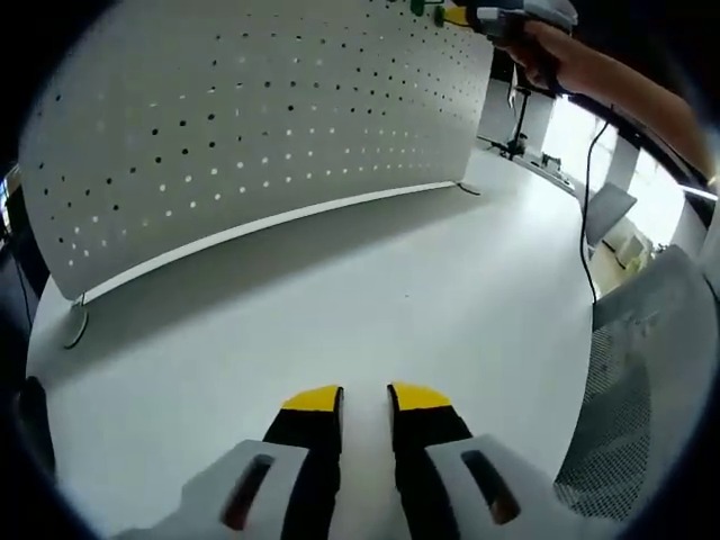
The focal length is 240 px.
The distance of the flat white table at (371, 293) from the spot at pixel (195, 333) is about 5.6 inches.
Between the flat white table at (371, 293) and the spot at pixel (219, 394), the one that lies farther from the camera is the flat white table at (371, 293).
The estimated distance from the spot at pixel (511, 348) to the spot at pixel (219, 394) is 8.5 inches.
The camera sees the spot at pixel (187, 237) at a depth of 7.3 inches.
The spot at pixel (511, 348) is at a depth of 6.5 inches.
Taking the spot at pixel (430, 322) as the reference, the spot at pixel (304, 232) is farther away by 2.8 inches.
